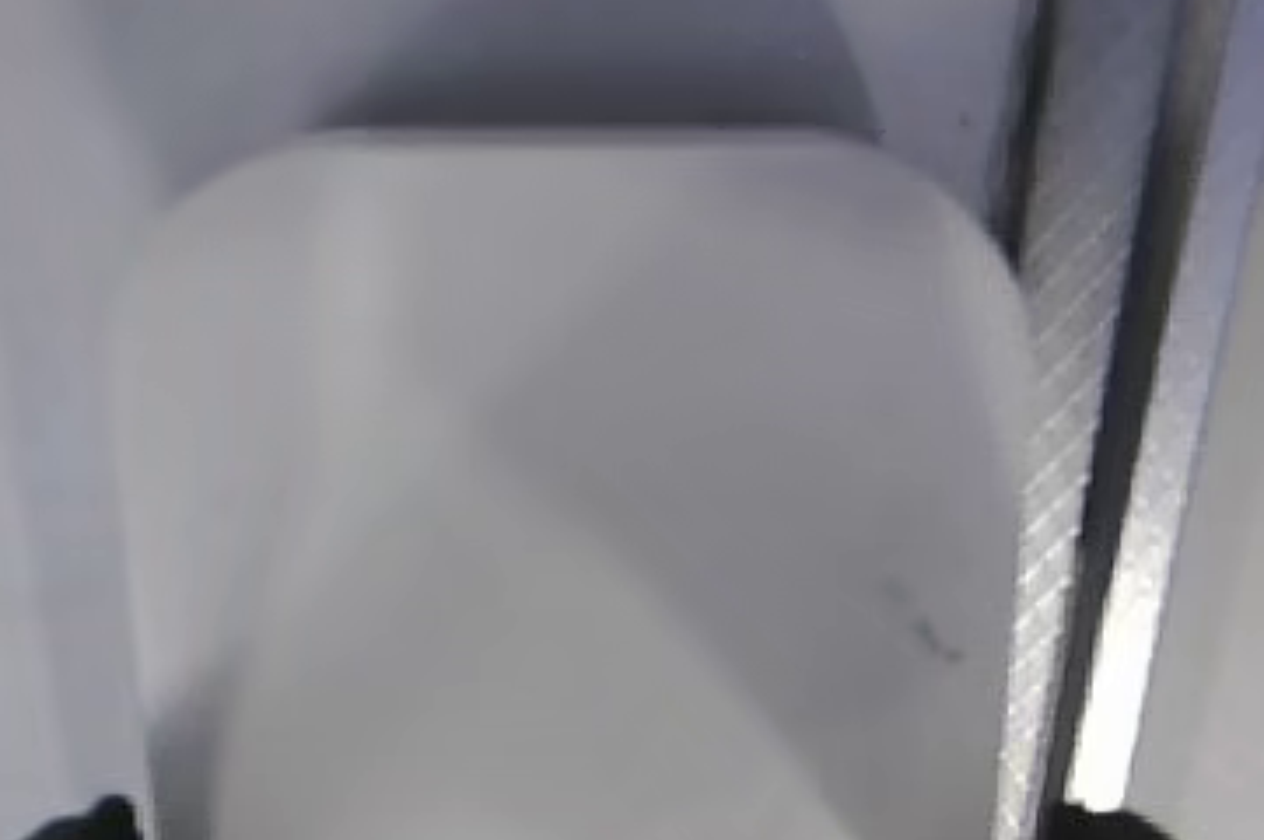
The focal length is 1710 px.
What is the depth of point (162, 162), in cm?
13.7
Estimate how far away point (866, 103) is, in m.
0.134
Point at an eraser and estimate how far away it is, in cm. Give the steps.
Position in the image: (572, 771)
Endpoints: (155, 799), (996, 799)
Apparent size = 996 − 155 = 841 px
Physical size ≈ 6.2 cm
Depth = focal length × physical size / apparent size = 1710 × 6.2 / 841 = 12.6 cm
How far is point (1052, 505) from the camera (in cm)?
14.7
